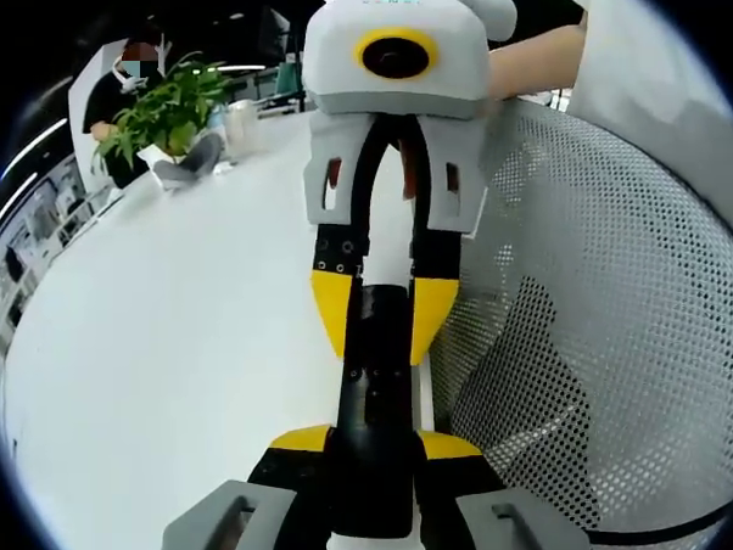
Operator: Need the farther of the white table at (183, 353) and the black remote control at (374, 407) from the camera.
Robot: white table
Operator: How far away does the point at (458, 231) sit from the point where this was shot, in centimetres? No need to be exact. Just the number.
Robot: 11
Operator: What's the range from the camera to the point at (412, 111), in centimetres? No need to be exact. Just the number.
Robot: 10
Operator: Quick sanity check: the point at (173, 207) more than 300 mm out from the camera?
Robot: yes
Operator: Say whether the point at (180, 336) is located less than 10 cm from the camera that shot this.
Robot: no
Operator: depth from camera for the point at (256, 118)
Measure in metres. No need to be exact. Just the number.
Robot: 0.47
